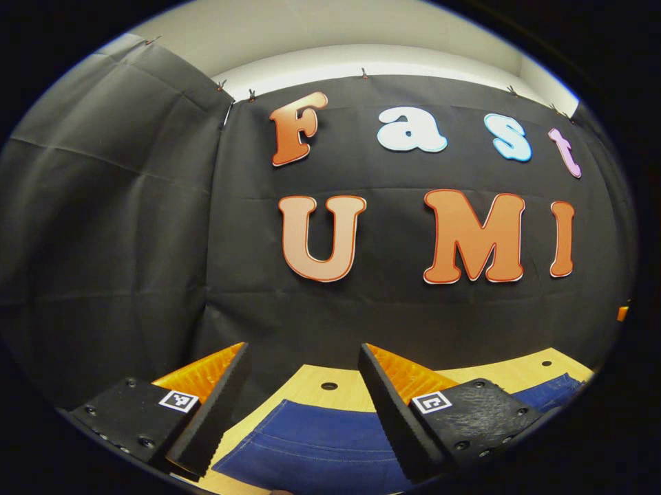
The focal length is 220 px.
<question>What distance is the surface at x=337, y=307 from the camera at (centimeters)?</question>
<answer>76.2 cm.</answer>
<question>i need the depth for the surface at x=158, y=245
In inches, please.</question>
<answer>23.8 in.</answer>
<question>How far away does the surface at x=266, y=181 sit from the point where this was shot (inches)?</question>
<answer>31.0 in.</answer>
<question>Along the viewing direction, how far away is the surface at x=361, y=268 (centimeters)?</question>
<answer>72.1 cm.</answer>
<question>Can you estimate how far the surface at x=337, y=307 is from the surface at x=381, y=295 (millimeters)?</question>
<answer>170 mm.</answer>
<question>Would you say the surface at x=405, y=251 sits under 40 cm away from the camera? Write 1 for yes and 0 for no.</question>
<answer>0</answer>
